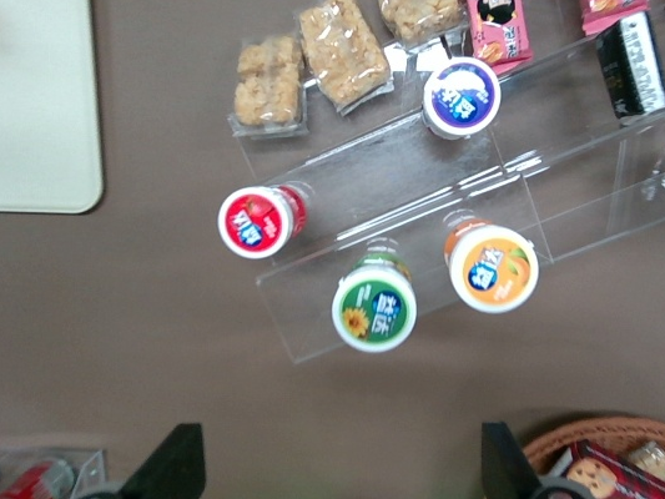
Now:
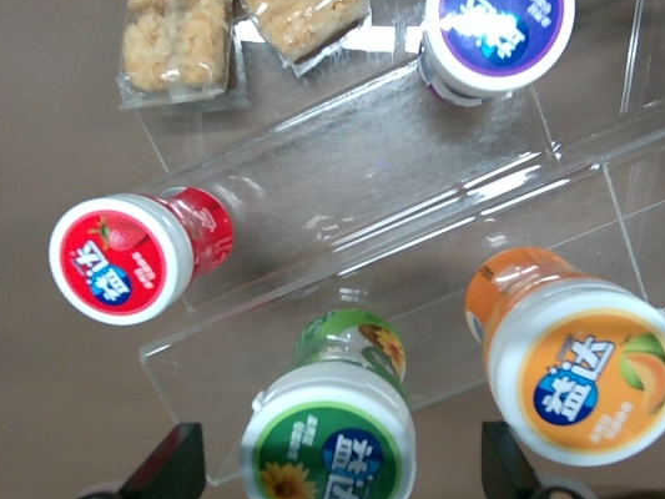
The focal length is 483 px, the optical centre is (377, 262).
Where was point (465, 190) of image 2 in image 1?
[450, 190]
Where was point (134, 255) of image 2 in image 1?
[265, 218]
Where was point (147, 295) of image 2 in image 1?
[271, 240]
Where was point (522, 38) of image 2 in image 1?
[473, 108]
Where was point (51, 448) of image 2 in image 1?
[157, 372]
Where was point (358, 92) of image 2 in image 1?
[385, 130]
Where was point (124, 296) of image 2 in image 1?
[257, 241]
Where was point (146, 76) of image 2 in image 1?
[249, 116]
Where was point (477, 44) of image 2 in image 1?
[450, 111]
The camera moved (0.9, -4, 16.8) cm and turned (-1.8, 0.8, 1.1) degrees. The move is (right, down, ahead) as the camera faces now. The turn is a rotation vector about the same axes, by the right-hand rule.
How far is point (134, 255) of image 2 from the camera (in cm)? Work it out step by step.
Match in image 1: (265, 218)
Lens distortion: small
Corrected for the turn = (265, 218) rotated by (1.8, -0.8, -1.1) degrees = (257, 205)
Shift in x = 257 − 134 = 123 px
Pixels from centre = 257 − 377 = -120 px
Depth = (focal length × move right − pixels from centre × move ahead) ÷ shift = (483 × 0.9 − (-120) × 16.8) ÷ 123 = (434.7 − (-2016)) ÷ 123 = 2450.7 ÷ 123 = 19.9 cm
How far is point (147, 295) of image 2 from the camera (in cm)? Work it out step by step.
Match in image 1: (271, 240)
Lens distortion: small
Corrected for the turn = (271, 240) rotated by (1.8, -0.8, -1.1) degrees = (263, 227)
Shift in x = 263 − 147 = 116 px
Pixels from centre = 263 − 377 = -114 px
Depth = (focal length × move right − pixels from centre × move ahead) ÷ shift = (483 × 0.9 − (-114) × 16.8) ÷ 116 = (434.7 − (-1915.2)) ÷ 116 = 2349.9 ÷ 116 = 20.3 cm
